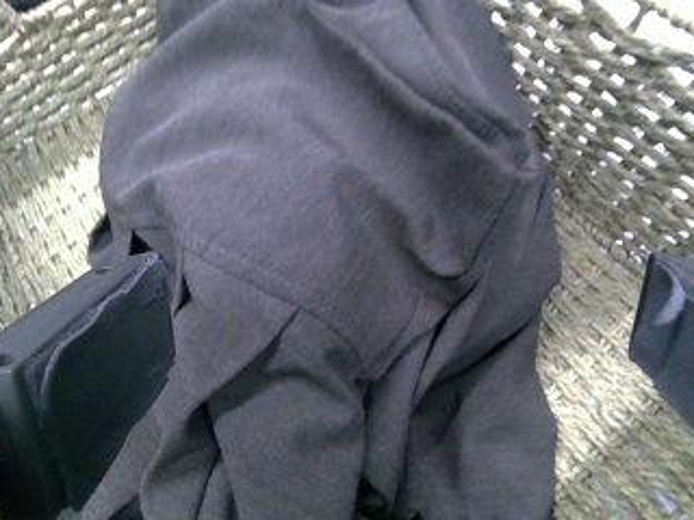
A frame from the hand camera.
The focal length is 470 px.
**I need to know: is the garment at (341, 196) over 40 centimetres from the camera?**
no

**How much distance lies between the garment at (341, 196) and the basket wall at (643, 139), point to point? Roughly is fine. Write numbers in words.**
eleven centimetres

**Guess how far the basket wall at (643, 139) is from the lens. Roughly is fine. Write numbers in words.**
sixteen centimetres

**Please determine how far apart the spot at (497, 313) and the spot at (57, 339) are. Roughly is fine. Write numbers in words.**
fifteen centimetres

